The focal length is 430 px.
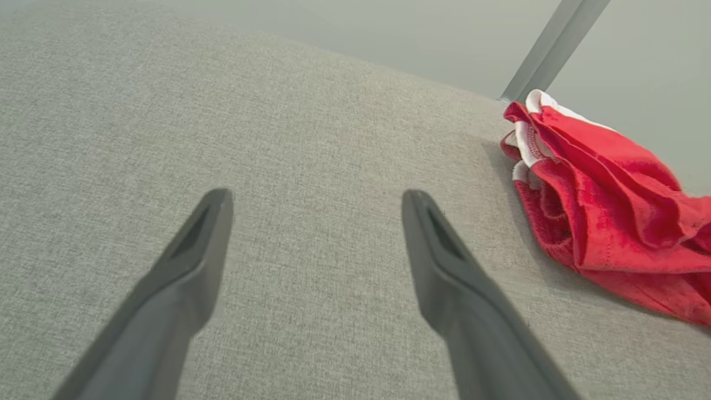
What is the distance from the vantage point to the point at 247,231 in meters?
0.242

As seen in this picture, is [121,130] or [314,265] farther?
[121,130]

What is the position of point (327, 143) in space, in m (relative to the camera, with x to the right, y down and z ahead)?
(-0.021, -0.043, 0.317)

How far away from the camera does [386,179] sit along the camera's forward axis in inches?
12.16

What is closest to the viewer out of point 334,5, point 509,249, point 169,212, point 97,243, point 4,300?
point 4,300

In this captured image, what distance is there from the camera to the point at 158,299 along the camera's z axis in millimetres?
70

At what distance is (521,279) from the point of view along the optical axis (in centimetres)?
28.4

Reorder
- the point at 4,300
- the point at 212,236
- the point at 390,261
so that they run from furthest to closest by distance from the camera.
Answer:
the point at 390,261 → the point at 4,300 → the point at 212,236

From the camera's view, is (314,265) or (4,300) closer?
(4,300)

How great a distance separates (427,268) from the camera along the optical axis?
0.087 meters

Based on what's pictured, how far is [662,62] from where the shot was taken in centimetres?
75.3

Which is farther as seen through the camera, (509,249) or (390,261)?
(509,249)

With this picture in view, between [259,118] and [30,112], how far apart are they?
0.512 ft

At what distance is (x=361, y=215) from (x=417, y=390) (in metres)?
0.107

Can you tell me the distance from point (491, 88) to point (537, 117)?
49.3 cm

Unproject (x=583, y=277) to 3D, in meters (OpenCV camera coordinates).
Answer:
(0.152, 0.051, 0.303)

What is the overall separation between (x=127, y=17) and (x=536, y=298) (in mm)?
419

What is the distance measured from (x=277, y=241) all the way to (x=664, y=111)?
85.1 cm

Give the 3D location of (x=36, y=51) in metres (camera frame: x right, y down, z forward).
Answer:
(-0.256, -0.120, 0.306)

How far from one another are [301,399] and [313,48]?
349 mm

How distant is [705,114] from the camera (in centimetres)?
81.8

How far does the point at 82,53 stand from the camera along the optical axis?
31.5 centimetres

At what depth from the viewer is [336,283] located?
238mm
